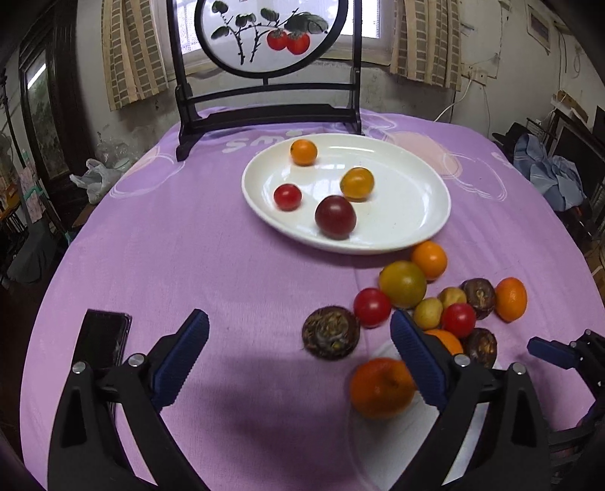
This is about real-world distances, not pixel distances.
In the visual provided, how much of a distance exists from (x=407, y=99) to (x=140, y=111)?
1338mm

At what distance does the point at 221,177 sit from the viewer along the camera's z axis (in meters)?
0.317

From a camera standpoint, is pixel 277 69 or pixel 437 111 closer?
pixel 277 69

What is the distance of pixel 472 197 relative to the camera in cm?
28.0

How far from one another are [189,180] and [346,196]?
0.771 ft

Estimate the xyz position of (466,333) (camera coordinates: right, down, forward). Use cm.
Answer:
(12.9, 6.5, 13.5)

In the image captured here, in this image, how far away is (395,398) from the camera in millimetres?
110

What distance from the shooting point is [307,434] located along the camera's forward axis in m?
0.120

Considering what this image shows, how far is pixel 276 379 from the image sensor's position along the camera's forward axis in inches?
5.82

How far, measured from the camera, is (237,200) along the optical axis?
0.281m

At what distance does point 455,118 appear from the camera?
851mm

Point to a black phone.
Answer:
(100,340)

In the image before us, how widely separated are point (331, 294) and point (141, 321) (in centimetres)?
17.8

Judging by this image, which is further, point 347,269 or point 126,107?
point 126,107

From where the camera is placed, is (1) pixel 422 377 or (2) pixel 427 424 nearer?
(1) pixel 422 377

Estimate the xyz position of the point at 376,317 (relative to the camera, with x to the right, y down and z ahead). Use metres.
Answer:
(0.057, 0.051, 0.158)

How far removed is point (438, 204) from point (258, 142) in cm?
31.5

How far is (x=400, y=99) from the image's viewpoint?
0.854m
